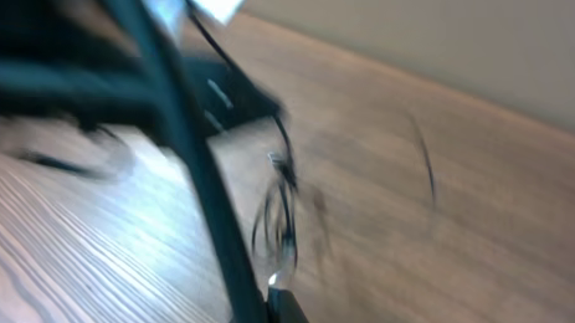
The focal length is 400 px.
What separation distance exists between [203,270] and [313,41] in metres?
0.466

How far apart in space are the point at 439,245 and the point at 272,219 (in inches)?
8.87

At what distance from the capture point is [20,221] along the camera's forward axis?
0.581 metres

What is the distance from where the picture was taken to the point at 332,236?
0.553m

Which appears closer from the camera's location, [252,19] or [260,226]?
[260,226]

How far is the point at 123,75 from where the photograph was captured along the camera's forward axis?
0.239 metres

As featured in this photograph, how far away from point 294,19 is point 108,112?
59.7 cm

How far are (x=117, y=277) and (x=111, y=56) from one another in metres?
0.387

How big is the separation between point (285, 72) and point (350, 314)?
0.422 m

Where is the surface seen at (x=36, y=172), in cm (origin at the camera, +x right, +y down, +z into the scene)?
(-40.4, 1.7, 62.9)

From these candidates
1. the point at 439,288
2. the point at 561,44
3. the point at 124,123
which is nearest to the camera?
the point at 124,123

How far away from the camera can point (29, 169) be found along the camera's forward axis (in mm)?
631

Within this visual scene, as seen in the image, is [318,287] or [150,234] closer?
[318,287]

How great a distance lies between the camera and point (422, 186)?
589 millimetres

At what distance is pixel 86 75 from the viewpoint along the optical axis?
0.229 meters

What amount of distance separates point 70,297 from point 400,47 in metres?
0.635

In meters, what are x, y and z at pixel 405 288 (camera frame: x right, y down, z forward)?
(0.148, 0.160, 0.512)

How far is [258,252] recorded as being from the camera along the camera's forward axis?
0.544 m

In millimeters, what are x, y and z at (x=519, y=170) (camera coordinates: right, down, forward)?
(337, 14, 597)

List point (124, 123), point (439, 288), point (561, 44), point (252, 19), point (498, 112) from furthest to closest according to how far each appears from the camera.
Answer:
point (252, 19) → point (498, 112) → point (561, 44) → point (439, 288) → point (124, 123)

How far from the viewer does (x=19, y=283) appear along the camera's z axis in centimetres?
53.1

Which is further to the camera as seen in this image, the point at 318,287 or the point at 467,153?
the point at 467,153

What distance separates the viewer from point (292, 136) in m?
0.646
